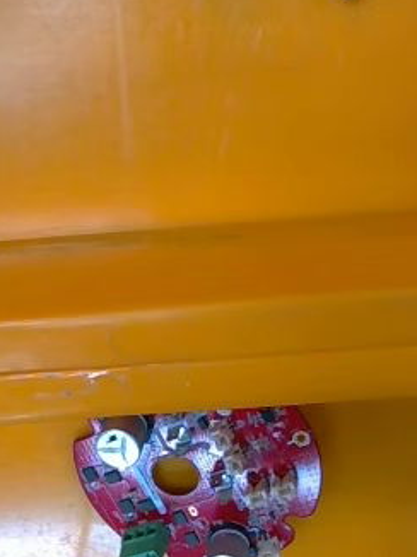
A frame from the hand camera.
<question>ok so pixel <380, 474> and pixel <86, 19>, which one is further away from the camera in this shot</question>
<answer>pixel <380, 474></answer>
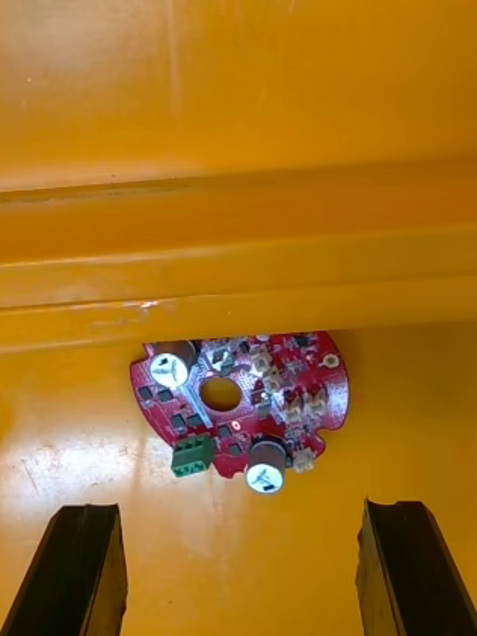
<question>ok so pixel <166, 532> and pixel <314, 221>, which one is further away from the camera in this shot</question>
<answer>pixel <166, 532></answer>
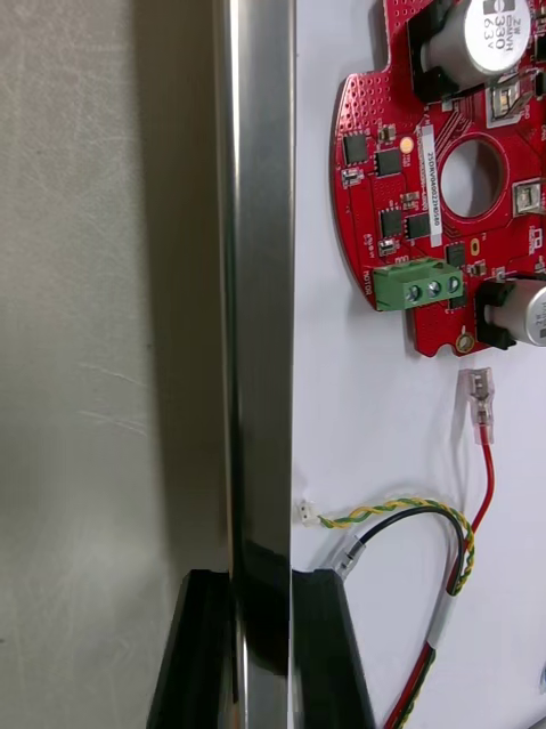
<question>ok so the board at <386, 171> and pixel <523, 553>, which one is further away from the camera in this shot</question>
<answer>pixel <523, 553></answer>
